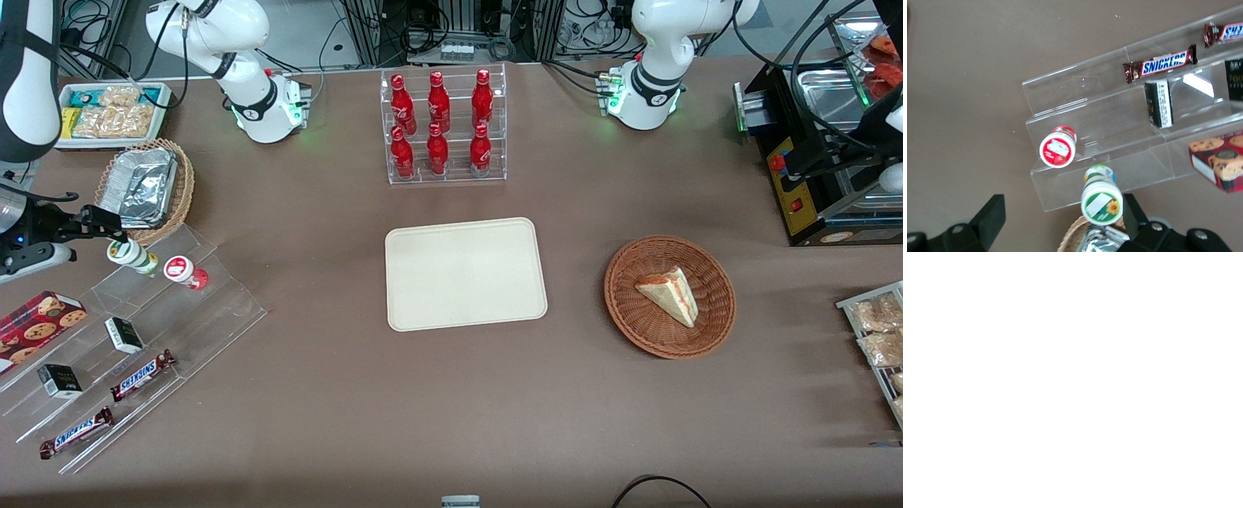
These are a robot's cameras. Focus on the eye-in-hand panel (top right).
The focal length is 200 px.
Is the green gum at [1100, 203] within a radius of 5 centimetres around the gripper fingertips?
nope
